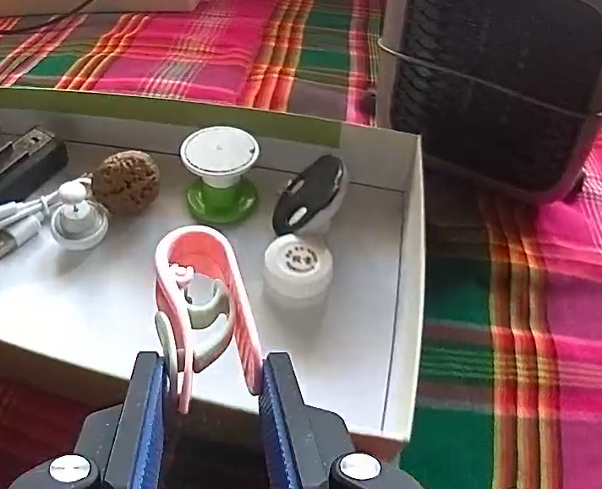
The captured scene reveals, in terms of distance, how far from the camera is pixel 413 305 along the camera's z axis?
178 mm

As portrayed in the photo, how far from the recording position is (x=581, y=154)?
8.74 inches

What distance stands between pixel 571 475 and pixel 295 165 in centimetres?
18.7

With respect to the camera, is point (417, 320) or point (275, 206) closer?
point (417, 320)

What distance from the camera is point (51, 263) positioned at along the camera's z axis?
21.0 cm

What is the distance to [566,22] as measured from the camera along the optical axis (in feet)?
0.613

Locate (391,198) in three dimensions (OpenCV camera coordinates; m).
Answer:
(0.044, -0.022, 0.252)

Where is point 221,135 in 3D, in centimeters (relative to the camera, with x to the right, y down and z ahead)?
(-3.4, -4.8, 22.6)

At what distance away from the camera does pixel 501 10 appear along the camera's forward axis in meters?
0.198

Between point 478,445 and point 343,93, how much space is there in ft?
0.744

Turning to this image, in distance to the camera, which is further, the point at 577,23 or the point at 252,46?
the point at 252,46

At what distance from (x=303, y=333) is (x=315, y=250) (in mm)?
32

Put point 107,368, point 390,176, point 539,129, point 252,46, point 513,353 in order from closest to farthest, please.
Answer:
point 107,368 → point 513,353 → point 539,129 → point 390,176 → point 252,46

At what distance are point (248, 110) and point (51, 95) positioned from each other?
108mm

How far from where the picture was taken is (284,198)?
0.228 m

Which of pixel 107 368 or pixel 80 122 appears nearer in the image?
pixel 107 368

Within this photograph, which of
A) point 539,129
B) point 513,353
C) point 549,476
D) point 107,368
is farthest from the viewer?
point 539,129

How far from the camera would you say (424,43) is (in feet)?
0.730

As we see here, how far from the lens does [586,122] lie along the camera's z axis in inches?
8.20

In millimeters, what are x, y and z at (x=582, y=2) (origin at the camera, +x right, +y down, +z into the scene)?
(123, -98, 178)

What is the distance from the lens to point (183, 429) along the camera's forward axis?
162 mm

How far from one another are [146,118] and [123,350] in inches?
4.82

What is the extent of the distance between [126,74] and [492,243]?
25.0cm
